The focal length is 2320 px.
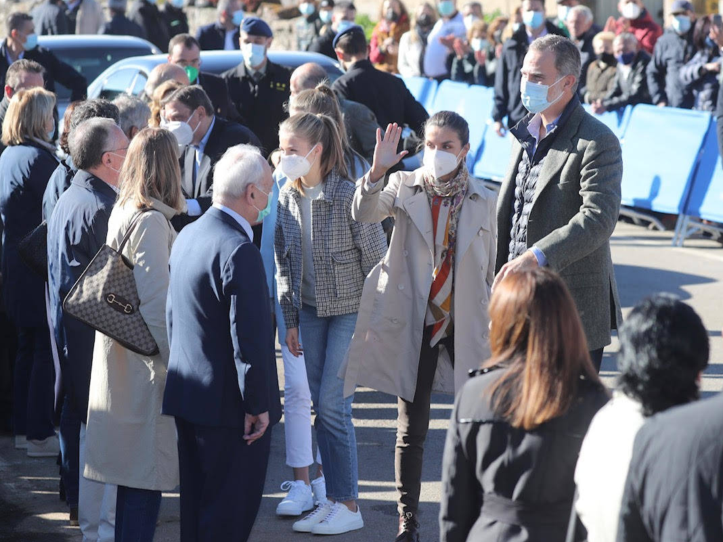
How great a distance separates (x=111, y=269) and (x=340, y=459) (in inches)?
68.6

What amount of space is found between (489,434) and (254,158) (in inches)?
121

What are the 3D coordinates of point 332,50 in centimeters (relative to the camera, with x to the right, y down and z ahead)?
(-35, -271, 2851)

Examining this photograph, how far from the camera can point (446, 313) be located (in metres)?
9.94

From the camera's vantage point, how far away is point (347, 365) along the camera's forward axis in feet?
33.3

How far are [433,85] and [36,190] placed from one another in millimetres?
19899

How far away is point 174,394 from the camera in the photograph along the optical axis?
8.79m

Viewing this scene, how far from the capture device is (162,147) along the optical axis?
950 centimetres

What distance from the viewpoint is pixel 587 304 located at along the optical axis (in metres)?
9.63

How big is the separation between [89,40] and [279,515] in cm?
1788

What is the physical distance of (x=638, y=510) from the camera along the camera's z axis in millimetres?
5039

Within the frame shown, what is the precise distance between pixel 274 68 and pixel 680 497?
1395 cm

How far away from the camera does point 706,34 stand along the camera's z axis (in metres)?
27.7

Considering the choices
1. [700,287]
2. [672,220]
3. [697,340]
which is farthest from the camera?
[672,220]

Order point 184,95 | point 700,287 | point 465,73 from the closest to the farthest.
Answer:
point 184,95, point 700,287, point 465,73

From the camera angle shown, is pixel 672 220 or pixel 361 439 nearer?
pixel 361 439

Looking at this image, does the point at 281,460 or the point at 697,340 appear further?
the point at 281,460

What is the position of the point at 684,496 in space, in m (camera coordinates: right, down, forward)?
(0.67, 0.47, 4.80)

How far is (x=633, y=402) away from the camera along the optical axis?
562cm

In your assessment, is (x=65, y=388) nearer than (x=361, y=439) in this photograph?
Yes

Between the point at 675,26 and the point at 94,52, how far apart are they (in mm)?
6945

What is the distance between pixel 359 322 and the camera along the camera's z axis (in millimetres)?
10094

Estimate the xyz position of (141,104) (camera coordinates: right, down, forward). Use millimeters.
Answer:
(-1182, -896, 12501)
